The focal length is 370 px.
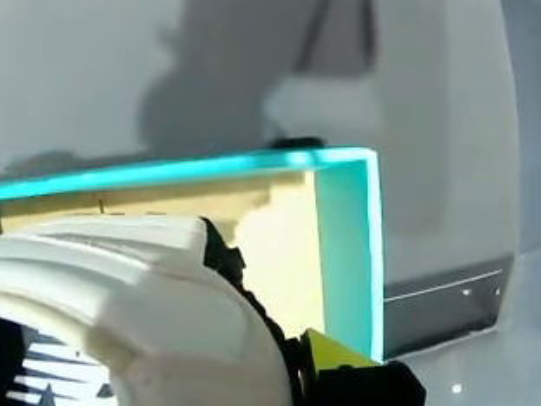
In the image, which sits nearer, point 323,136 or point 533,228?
point 323,136

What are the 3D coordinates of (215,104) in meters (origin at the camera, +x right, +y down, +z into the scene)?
(-0.053, -0.094, 0.343)

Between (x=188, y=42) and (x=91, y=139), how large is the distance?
0.443ft

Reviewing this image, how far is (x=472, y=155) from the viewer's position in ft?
1.269

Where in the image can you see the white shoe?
(99, 375)

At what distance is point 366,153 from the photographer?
224 mm

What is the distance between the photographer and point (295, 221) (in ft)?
1.193

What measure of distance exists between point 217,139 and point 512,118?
36.7 cm

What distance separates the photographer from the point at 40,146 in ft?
1.063

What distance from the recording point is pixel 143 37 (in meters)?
0.323

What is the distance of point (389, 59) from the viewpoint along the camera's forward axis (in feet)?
1.172

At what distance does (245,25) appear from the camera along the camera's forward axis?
33.4 centimetres

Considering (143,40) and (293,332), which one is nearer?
(143,40)

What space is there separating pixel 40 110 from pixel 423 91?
41.2 centimetres

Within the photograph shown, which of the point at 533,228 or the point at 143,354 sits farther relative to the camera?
the point at 533,228

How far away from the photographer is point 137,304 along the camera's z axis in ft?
0.230

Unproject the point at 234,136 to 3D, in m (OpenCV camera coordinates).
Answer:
(-0.035, -0.064, 0.349)

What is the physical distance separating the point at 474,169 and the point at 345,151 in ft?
0.848
